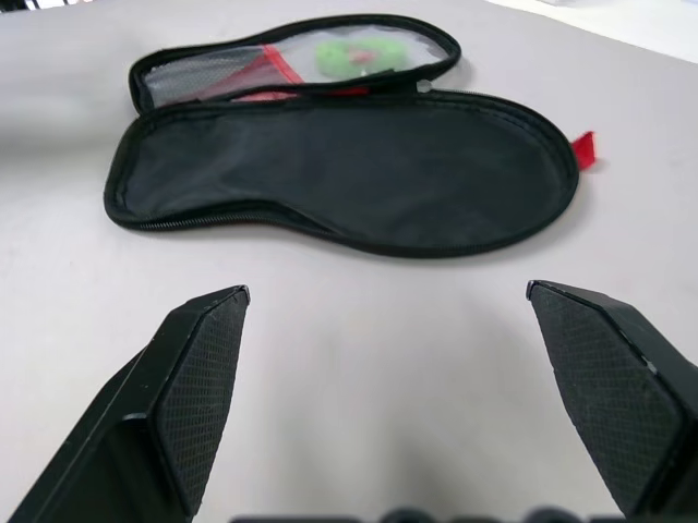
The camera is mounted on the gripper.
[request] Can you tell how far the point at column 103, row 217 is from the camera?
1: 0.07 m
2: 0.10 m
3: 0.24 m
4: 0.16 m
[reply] 3
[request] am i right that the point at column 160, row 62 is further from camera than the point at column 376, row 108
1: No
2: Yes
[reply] 2
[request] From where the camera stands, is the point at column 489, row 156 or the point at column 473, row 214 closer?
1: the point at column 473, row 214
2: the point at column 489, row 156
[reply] 1
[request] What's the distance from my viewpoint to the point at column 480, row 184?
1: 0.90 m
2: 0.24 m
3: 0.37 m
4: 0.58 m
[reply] 2
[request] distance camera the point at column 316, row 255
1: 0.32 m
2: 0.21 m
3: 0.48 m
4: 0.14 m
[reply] 2
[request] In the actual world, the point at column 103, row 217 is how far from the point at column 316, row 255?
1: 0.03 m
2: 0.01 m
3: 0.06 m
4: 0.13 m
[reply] 4
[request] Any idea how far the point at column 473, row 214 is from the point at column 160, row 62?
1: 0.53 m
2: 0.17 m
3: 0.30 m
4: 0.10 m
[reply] 3
